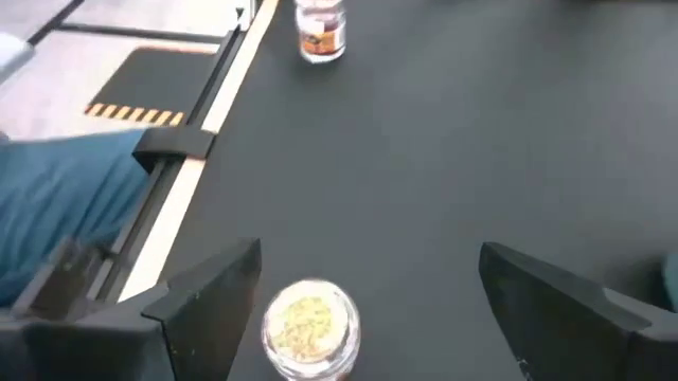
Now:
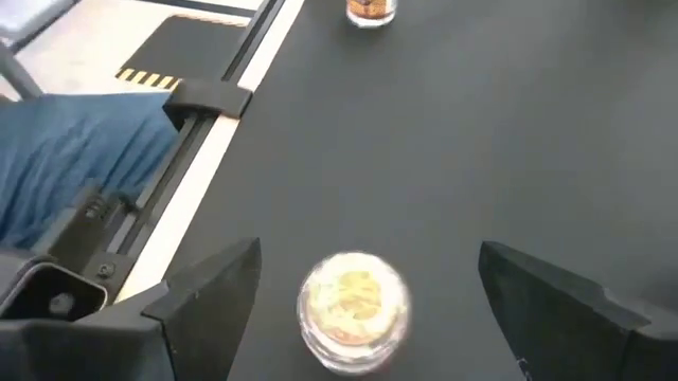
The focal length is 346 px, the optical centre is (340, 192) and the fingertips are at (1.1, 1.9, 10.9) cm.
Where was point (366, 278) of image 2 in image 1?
[318, 303]
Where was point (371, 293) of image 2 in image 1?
[323, 315]
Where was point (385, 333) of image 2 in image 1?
[338, 349]
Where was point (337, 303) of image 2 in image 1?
[293, 327]
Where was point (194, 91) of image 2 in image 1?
[160, 138]
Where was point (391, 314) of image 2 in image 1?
[341, 332]
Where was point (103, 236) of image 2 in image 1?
[82, 282]
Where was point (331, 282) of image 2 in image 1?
[286, 309]
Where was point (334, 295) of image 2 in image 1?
[290, 321]
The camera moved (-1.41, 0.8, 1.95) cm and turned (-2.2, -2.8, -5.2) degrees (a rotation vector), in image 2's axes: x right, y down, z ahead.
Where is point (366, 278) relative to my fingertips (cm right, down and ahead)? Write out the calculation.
Same point in image 1: (318, 303)
Lens distortion: small
Without the rotation = (318, 303) rotated by (2.2, 2.8, 5.2) degrees = (326, 287)
Disparity in x = 326 - 366 = -40 px
Pixels from centre = 326 - 340 = -14 px
Depth = (focal length · move right - pixels from centre · move ahead) / disparity = (346 · (-1.41) - (-14) · 1.95) / (-40) = (-487.86 - (-27.3)) / (-40) = -460.56 / (-40) = 11.5 cm
Right of the camera = (x - centre x) · depth / focal length = (366 - 340) · 11.5 / 346 = 0.9 cm
Down from the camera = (y - centre y) · depth / focal length = (278 - 192) · 11.5 / 346 = 2.9 cm
From the fingertips = (right, down, depth) - fingertips = (0.9, 2.9, 11.5) - (1.1, 1.9, 10.9) = (-0.2, 1.0, 0.6) cm
Between the fingers? maybe
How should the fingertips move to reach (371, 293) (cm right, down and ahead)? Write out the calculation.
Same point in image 1: (323, 315)
Lens distortion: small
Without the rotation = (323, 315) rotated by (2.2, 2.8, 5.2) degrees = (330, 299)
Disparity in x = 330 - 371 = -41 px
Pixels from centre = 330 - 340 = -10 px
Depth = (focal length · move right - pixels from centre · move ahead) / disparity = (346 · (-1.41) - (-10) · 1.95) / (-41) = (-487.86 - (-19.5)) / (-41) = -468.36 / (-41) = 11.4 cm
Right of the camera = (x - centre x) · depth / focal length = (371 - 340) · 11.4 / 346 = 1.0 cm
Down from the camera = (y - centre y) · depth / focal length = (293 - 192) · 11.4 / 346 = 3.3 cm
From the fingertips = (right, down, depth) - fingertips = (1.0, 3.3, 11.4) - (1.1, 1.9, 10.9) = (-0.1, 1.4, 0.5) cm
Between the fingers? maybe
